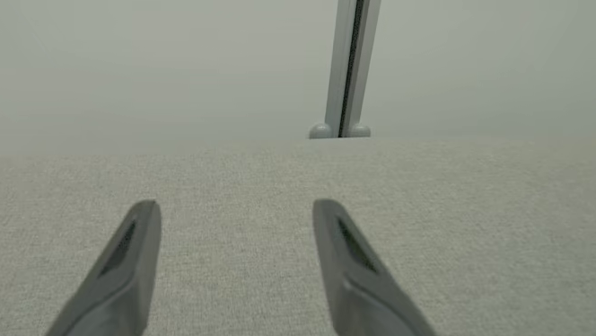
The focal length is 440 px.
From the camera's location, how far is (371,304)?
0.082 metres

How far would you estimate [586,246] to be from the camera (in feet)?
1.076

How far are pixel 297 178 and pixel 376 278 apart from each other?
30.6cm

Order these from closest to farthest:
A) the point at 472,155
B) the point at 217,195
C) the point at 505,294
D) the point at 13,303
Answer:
the point at 13,303
the point at 505,294
the point at 217,195
the point at 472,155

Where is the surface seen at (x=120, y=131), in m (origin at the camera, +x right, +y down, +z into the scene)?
(-0.316, -0.066, 0.757)

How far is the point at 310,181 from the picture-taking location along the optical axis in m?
0.388

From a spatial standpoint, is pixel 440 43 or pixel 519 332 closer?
pixel 519 332

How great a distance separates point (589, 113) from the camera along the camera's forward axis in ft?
2.986

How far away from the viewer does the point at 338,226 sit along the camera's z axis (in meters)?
0.102

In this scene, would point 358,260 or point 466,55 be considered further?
point 466,55

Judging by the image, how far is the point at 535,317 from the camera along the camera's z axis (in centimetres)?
26.6

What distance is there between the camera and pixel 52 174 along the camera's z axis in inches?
15.01

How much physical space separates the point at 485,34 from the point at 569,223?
1.730 ft

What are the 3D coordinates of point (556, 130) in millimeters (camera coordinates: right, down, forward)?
(505, -73, 911)

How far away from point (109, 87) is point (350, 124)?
1.435 ft

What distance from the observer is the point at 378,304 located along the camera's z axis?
8.2cm

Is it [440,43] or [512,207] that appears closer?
[512,207]

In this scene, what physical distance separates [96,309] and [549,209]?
377mm

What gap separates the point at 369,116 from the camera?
32.76 inches

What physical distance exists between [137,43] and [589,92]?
0.836 metres

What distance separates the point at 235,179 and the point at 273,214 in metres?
0.066

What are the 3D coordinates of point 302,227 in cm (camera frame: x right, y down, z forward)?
(0.3, 4.4, 32.4)

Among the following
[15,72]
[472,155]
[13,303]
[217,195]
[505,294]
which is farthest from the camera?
[15,72]
